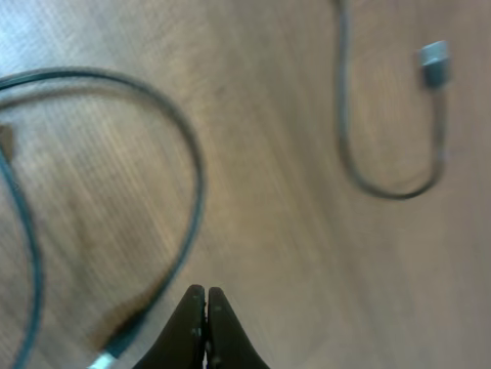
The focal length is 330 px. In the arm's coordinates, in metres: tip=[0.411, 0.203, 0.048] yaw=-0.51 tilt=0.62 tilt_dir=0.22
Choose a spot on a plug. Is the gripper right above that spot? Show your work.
Plug: at (435, 56)
Going straight down, the gripper lands at: (142, 253)
Gap right in the picture ~ 0.210 m
Gap up in the picture ~ 0.120 m
Picture right, in the arm's axes = (cos(yaw), sin(yaw)) = (cos(-0.51), sin(-0.51)) = (0.873, -0.488)
Picture up, in the arm's axes = (-sin(yaw), cos(yaw)) = (0.488, 0.873)
Move = gap right * picture right + gap up * picture up = 0.210 * (0.873, -0.488) + 0.120 * (0.488, 0.873) = (0.242, 0.002) m
New position = tip + move = (0.411, 0.203) + (0.242, 0.002) = (0.653, 0.205) m
Distance to move = sqrt(0.242**2 + 0.002**2) = 0.242 m
Lined up (within 0.02 m)? 0.242 >= 0.02, so no
